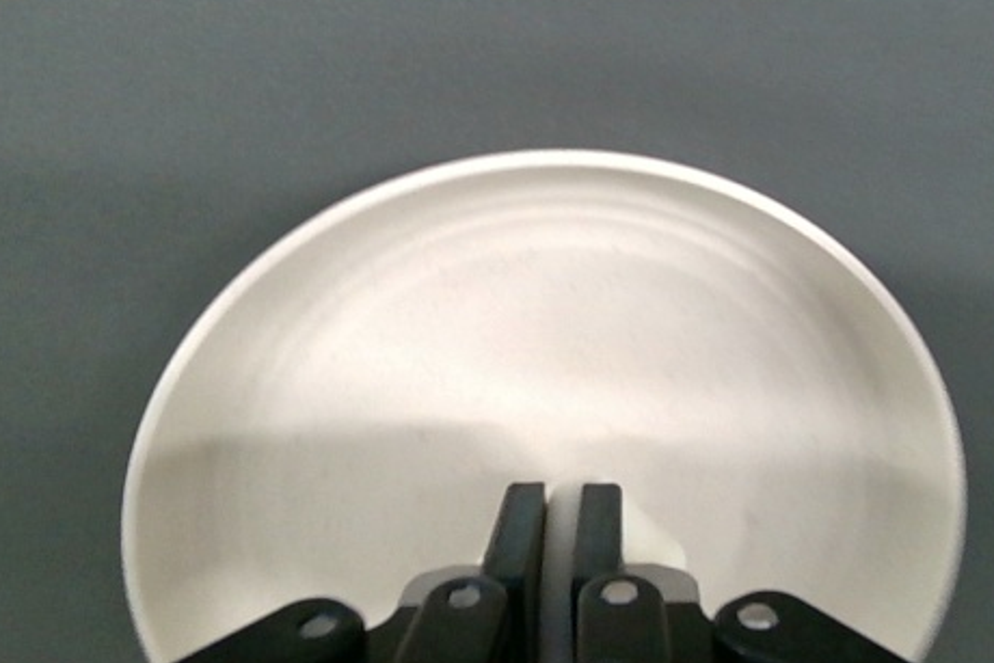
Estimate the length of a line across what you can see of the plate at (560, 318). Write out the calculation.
Actual size ~ 17.9 cm
Edges: (148, 411), (947, 402)
Apparent size = sqrt((947 - 148)**2 + (411 - 402)**2) = 799 px
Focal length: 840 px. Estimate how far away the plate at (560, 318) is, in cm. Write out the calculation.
Depth = focal length * actual size / apparent size = 840 * 17.9 / 799 = 18.8 cm
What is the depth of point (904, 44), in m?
0.21
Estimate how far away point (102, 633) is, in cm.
22.8
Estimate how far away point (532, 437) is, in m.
0.20
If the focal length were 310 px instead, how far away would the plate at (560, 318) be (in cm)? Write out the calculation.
Depth = focal length * actual size / apparent size = 310 * 17.9 / 799 = 6.9 cm
